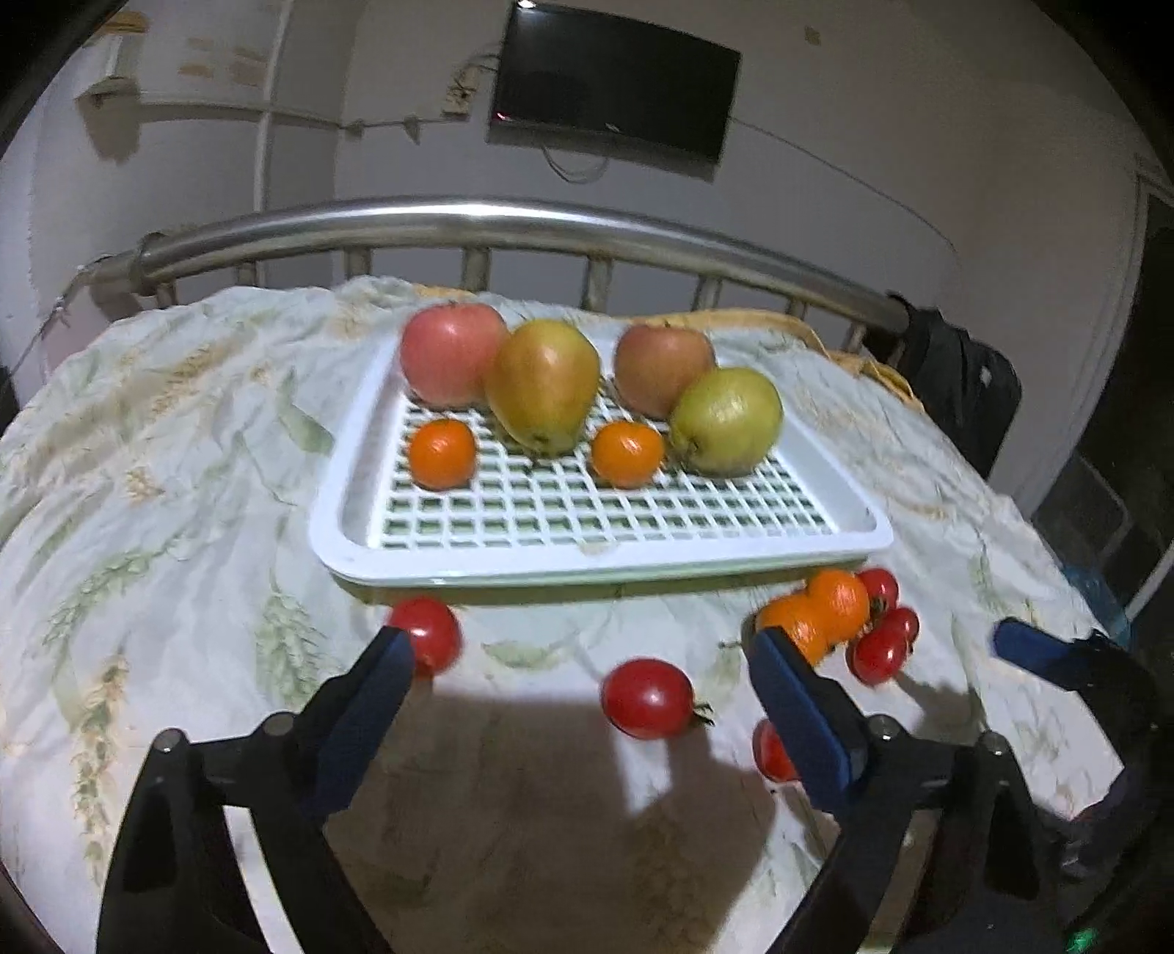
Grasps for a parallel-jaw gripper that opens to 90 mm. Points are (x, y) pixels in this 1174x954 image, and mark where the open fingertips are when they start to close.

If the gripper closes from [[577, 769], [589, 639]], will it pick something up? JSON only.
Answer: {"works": false, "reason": "slips"}

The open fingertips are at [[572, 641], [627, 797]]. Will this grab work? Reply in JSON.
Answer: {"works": false, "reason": "slips"}

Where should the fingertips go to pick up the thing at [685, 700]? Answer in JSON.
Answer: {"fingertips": [[586, 661], [705, 743]]}

